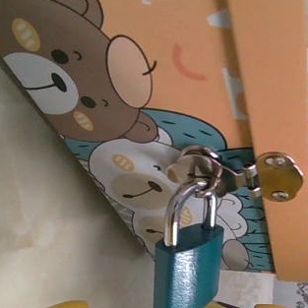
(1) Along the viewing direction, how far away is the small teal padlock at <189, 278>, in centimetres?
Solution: About 11.2 cm from the camera.
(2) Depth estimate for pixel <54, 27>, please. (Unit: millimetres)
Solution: About 91 mm.
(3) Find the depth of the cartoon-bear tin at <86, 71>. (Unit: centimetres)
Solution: The camera is 9.9 cm from the cartoon-bear tin at <86, 71>.
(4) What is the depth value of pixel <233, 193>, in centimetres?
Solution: It's 12.6 cm away.
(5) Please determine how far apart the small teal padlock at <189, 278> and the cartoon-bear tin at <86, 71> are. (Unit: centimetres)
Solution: It's about 6.4 cm.
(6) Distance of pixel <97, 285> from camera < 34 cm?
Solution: yep
